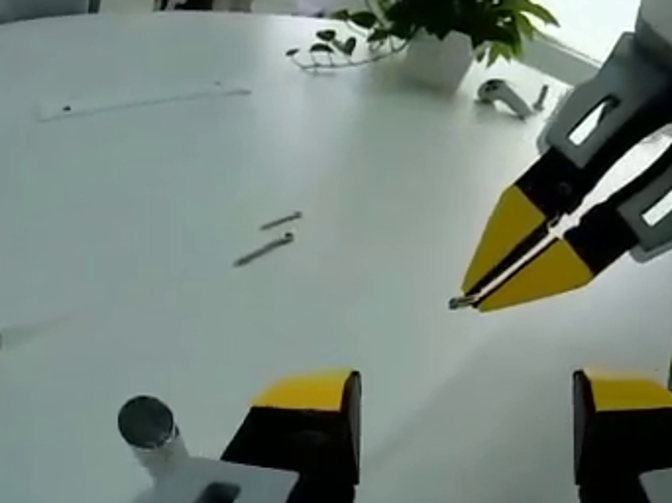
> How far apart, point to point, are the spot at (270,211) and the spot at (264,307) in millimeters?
102
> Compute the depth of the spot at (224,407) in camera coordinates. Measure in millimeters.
191
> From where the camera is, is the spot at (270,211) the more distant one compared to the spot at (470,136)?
No
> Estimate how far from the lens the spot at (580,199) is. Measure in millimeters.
140
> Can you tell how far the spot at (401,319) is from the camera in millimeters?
263
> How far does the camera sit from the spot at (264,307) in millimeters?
249
